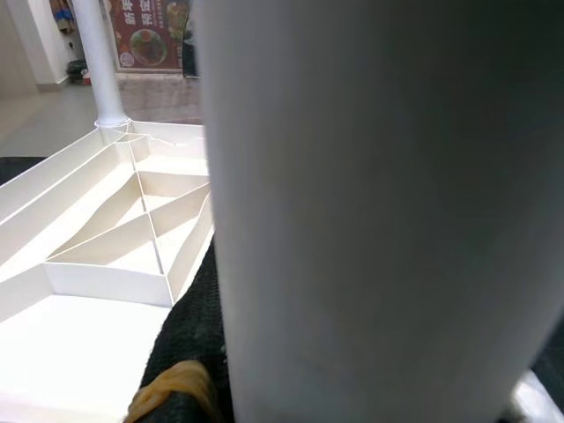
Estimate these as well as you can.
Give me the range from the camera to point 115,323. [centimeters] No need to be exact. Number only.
26
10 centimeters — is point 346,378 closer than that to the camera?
yes
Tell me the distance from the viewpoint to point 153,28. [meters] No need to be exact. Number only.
0.89
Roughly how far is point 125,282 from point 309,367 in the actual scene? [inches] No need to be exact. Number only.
10
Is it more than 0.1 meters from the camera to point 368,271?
no
